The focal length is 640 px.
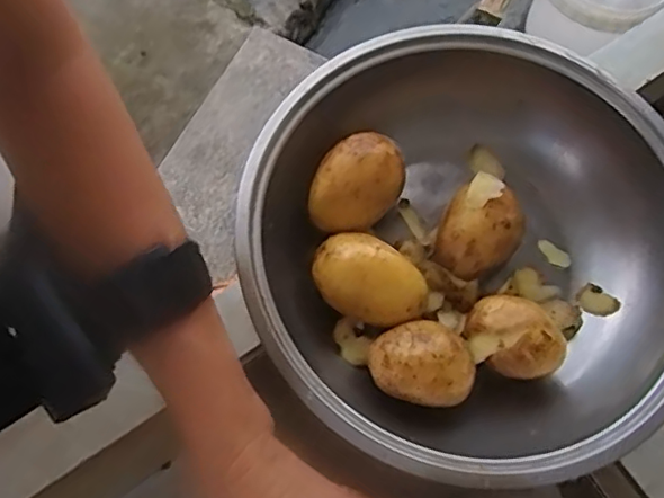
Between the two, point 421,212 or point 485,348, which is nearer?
point 485,348

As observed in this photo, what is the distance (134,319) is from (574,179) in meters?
0.296

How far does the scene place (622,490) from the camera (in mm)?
414

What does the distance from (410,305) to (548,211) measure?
0.135 meters

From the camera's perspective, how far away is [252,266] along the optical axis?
14.42 inches

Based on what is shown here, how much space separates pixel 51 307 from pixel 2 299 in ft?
0.081

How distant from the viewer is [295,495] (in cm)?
30.9

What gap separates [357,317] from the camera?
0.393 meters

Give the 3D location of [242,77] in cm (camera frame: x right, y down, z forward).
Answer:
(-19.2, -36.8, 137.9)

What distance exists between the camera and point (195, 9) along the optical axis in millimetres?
1434

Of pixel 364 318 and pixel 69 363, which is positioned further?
pixel 364 318

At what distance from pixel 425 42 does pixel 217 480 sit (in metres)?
0.297

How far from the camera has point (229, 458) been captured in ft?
1.000

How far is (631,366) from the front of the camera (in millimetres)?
396

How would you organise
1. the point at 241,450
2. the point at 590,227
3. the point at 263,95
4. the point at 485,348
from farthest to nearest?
the point at 263,95, the point at 590,227, the point at 485,348, the point at 241,450

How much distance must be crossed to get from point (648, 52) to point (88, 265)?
0.439 meters

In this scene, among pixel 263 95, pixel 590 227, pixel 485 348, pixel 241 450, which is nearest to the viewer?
pixel 241 450

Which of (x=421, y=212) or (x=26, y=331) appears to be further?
(x=421, y=212)

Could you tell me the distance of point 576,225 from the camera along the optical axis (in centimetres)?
43.9

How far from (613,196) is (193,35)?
1.174 meters

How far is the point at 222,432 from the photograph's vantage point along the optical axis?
307 mm

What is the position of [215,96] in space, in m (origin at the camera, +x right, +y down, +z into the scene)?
(-0.243, -0.318, 1.340)

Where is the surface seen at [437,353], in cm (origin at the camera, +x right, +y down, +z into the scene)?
(6.0, 5.9, 36.7)
